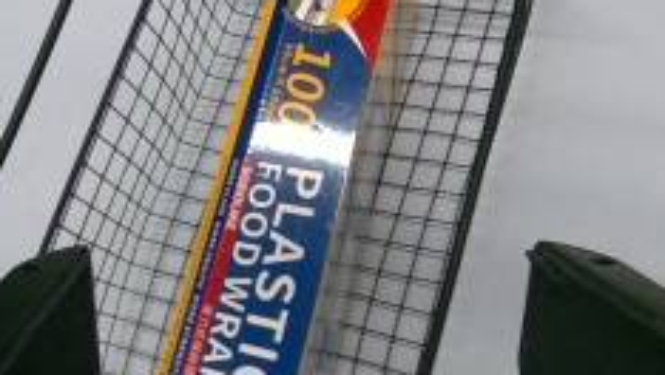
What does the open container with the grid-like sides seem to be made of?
Dark metal mesh
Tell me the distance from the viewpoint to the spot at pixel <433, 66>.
Depth: 0.298 m.
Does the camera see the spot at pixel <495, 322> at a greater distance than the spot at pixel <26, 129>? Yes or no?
no
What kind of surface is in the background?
A plain, pale grey or white surface
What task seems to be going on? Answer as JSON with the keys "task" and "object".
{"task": "putting an item into a wire basket or taking it out", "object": "box of plastic food wrap"}
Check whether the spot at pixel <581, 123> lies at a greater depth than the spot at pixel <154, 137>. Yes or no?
no
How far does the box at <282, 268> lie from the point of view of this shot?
Somewhere near 0.214 m.
